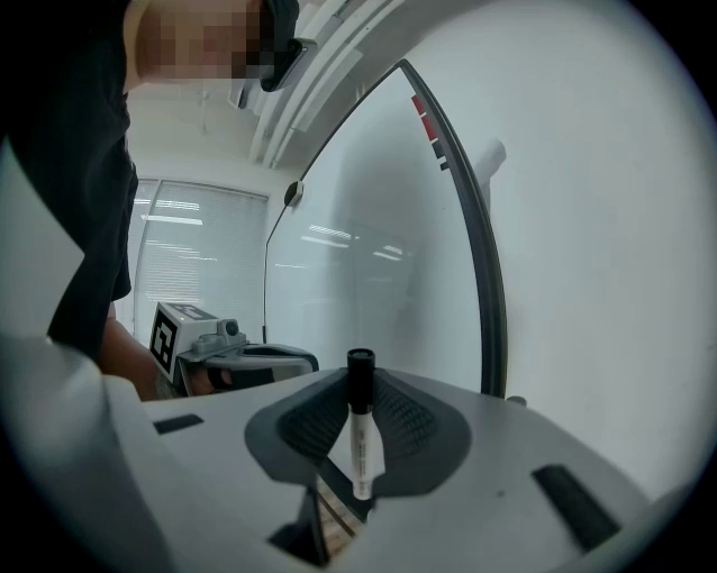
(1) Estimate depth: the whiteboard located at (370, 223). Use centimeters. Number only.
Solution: 24.7
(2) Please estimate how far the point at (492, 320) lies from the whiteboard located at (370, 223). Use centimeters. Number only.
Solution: 20.3
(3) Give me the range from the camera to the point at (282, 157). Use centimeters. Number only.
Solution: 151.9
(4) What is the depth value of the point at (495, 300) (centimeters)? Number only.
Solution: 11.8
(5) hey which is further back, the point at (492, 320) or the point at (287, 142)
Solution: point at (287, 142)
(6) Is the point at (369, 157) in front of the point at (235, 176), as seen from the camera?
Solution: yes
